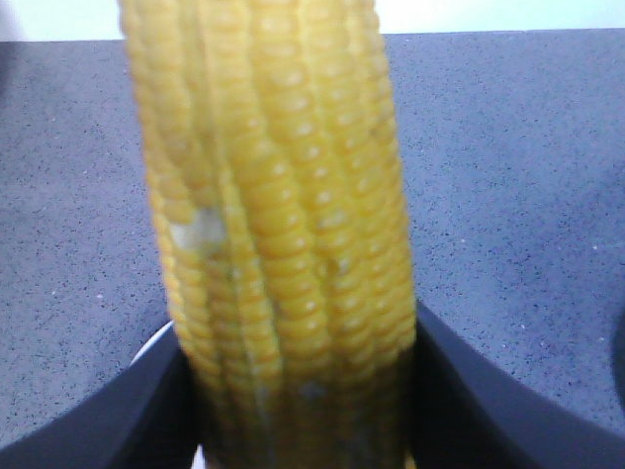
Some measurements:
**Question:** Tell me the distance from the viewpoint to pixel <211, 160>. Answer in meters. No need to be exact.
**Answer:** About 0.08 meters from the camera.

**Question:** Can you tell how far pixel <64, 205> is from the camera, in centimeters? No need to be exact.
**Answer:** Approximately 46 centimeters.

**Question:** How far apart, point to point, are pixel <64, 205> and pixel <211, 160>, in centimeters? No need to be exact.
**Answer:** Close to 44 centimeters.

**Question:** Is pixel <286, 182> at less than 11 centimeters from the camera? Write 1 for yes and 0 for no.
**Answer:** 1

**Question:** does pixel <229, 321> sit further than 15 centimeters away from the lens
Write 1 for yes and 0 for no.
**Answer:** 0

